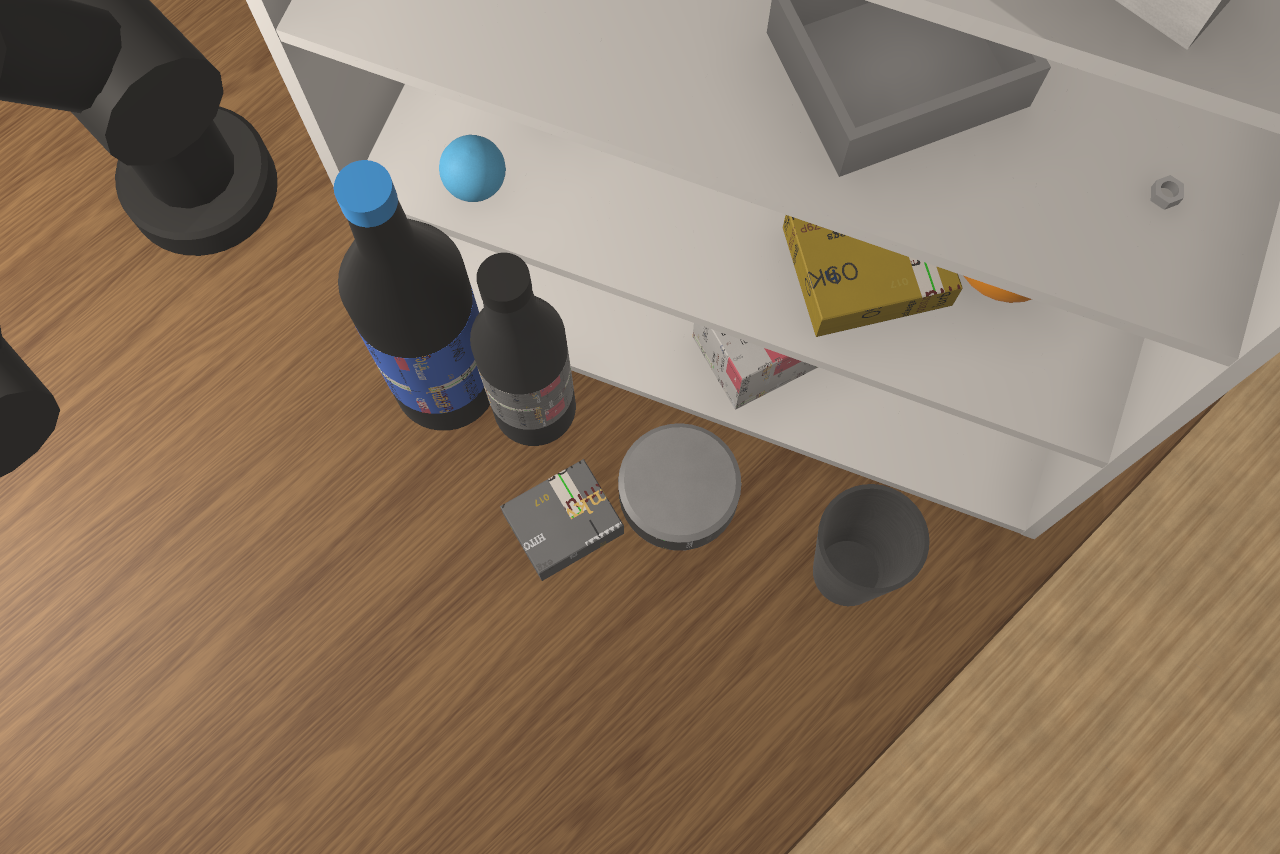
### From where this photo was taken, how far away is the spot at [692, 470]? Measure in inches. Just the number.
35.7

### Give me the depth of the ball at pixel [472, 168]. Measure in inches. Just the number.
30.3

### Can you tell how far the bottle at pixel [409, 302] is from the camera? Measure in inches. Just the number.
29.7

